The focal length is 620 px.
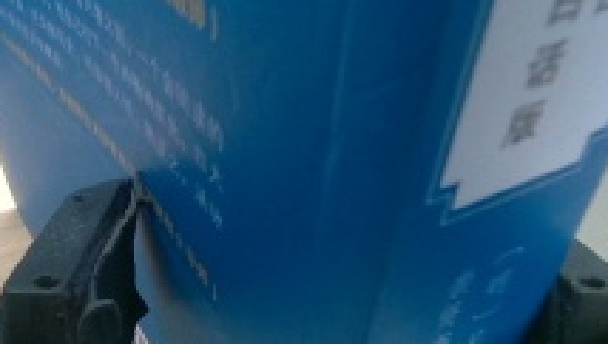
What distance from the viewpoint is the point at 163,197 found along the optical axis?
80 millimetres

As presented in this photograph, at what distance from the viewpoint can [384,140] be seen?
0.046 m

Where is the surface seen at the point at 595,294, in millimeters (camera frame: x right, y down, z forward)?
(33, 14, 74)

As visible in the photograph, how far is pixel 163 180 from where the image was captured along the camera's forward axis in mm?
78

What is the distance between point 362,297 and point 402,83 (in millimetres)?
19

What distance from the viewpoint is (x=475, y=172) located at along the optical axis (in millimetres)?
49

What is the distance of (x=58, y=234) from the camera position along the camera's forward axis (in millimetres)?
77

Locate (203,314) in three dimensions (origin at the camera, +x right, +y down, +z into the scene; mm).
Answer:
(-13, 19, 80)

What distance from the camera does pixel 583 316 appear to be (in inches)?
2.93

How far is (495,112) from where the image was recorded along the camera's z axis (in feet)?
0.151

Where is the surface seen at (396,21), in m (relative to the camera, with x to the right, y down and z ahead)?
(0.006, -0.009, 0.040)

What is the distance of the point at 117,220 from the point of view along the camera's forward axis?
0.083 meters

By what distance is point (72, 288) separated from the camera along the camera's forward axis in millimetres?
67
